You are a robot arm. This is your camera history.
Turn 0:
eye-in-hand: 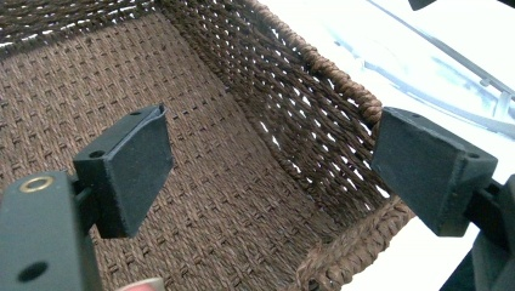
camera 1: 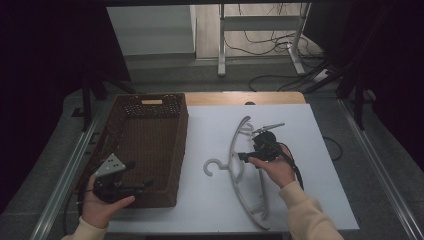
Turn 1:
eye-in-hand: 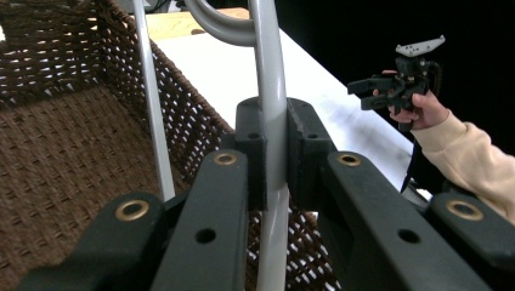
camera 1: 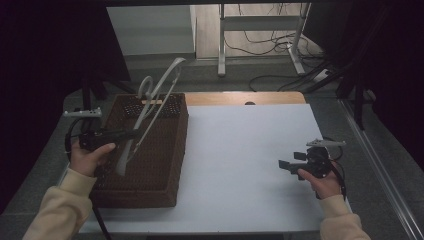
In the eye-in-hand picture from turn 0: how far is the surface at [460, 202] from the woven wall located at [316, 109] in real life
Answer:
0.116 metres
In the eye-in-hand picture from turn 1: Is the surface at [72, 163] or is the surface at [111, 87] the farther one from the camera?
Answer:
The surface at [111, 87]
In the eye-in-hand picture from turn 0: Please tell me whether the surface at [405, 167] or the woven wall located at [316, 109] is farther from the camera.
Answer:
The woven wall located at [316, 109]
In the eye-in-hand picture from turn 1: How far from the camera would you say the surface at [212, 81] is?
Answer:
0.461 metres
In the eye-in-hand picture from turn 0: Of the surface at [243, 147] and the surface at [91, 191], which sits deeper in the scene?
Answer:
The surface at [243, 147]
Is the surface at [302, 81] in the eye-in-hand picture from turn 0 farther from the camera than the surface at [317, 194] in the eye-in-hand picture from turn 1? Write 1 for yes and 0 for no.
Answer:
1
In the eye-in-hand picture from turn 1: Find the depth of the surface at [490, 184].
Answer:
0.483 metres
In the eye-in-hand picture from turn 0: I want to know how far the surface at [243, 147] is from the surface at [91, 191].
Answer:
0.189 metres
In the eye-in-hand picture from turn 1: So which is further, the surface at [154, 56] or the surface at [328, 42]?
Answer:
The surface at [328, 42]
